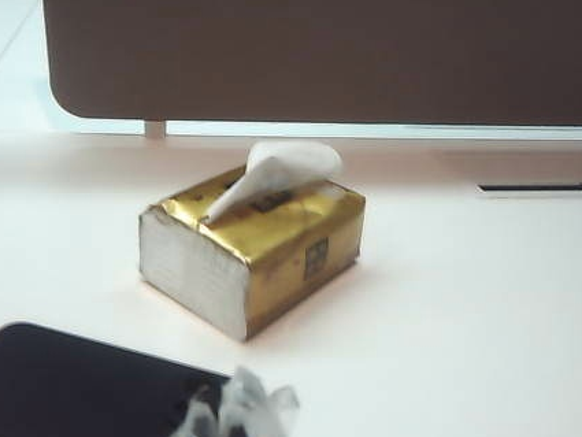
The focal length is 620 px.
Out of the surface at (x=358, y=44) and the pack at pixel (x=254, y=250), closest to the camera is the pack at pixel (x=254, y=250).
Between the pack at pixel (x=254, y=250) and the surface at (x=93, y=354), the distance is 10.8 centimeters.
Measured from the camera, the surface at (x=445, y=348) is 40.7 centimeters away.
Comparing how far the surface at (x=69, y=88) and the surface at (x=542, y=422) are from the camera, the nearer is the surface at (x=542, y=422).
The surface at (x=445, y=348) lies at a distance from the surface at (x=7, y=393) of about 26.0 centimeters.
